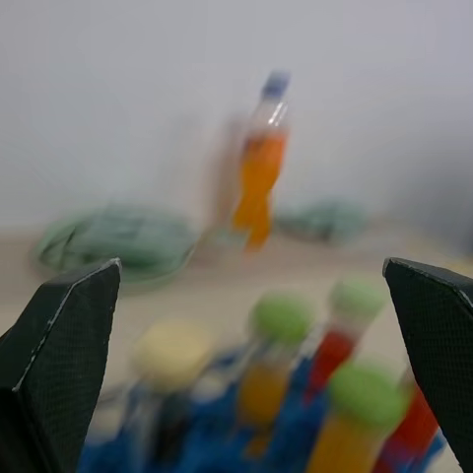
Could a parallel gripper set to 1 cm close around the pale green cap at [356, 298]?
no
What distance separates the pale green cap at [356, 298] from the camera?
0.26 m
